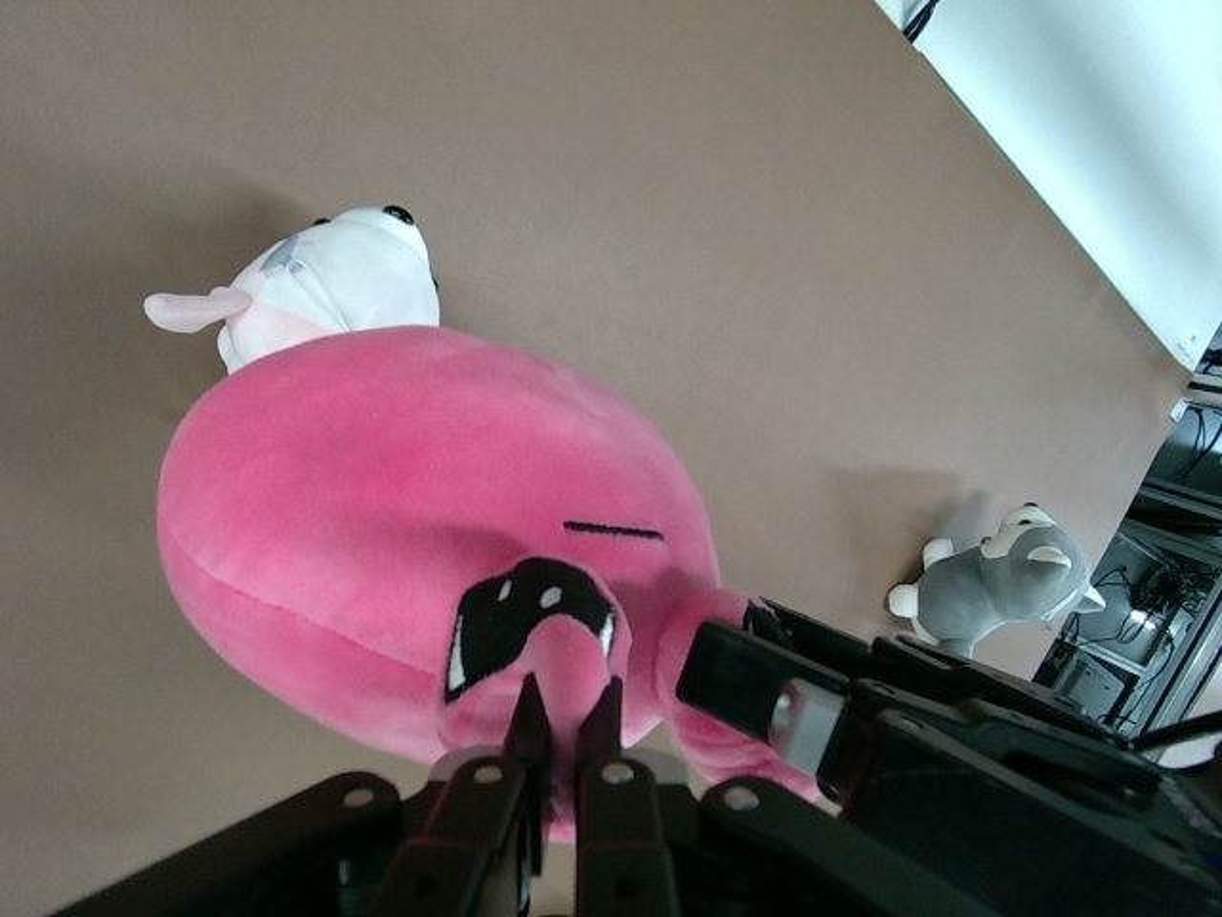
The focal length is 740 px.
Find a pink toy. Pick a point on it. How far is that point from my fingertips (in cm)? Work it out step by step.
Where the fingertips would meet: at (570, 746), depth ≈ 16.4 cm
Pink toy: at (413, 516), depth ≈ 19.2 cm
Ahead = object depth - fingertip depth = 19.2 - 16.4 = 2.8 cm
Right of the fingertips ≈ -4.3 cm
Down from the fingertips ≈ -4.9 cm
Straight-line distance = sqrt(ahead^2 + right^2 + down^2) = sqrt(2.8^2 + (-4.3)^2 + (-4.9)^2) = 7.1 cm
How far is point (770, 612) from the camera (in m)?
0.215
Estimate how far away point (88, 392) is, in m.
0.444
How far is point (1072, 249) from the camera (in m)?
0.852
